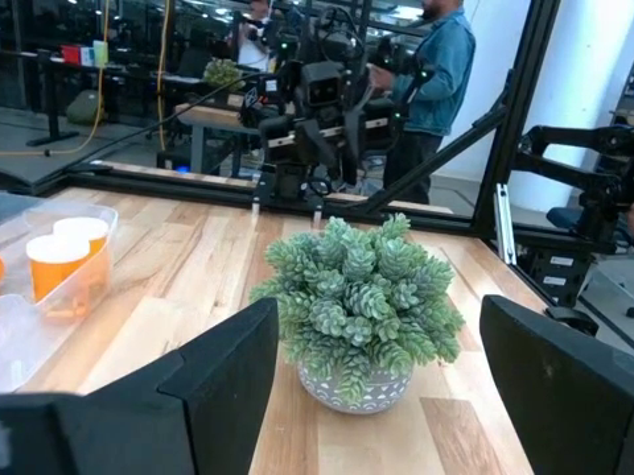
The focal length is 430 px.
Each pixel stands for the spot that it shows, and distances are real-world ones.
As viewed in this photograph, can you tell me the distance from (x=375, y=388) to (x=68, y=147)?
12.573 feet

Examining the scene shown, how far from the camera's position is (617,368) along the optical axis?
62 mm

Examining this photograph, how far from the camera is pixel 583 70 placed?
9.741 ft

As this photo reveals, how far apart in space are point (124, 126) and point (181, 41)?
1.02 meters

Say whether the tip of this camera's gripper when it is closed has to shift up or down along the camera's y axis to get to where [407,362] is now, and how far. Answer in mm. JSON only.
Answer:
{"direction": "down", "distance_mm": 62}

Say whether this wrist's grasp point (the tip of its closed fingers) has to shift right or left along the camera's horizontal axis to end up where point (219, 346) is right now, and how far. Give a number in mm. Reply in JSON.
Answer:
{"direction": "left", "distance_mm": 35}

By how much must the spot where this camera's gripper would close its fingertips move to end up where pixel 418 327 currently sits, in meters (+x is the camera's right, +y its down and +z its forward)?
(0.052, 0.042, 0.182)

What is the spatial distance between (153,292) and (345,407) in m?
0.25

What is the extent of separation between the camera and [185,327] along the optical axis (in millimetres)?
402

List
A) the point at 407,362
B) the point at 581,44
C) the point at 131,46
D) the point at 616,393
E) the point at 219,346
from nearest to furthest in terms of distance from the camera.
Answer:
the point at 616,393
the point at 219,346
the point at 407,362
the point at 581,44
the point at 131,46

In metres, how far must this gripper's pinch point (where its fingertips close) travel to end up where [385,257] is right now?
0.19

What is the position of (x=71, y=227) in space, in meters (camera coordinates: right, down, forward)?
(-0.223, -0.009, 0.404)

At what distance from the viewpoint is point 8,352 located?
0.31 metres

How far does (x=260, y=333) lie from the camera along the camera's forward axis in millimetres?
91

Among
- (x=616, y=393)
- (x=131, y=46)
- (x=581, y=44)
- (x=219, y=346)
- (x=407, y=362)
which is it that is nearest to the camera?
(x=616, y=393)

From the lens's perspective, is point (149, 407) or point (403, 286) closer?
point (149, 407)

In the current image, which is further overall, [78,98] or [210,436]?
[78,98]

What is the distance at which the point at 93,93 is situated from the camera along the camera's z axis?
3.65 metres

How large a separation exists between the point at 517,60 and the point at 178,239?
581mm

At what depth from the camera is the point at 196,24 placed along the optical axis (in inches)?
120.53

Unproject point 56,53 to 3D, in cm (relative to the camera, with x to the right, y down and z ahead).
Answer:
(-208.4, -147.7, 356.1)

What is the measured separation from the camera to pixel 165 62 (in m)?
3.29

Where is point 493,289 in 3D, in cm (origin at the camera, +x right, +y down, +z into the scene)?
(24.6, 7.3, 57.8)

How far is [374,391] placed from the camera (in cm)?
29.9

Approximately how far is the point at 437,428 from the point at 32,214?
45.6 centimetres

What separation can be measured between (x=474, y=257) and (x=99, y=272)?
20.85 inches

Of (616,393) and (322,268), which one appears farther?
(322,268)
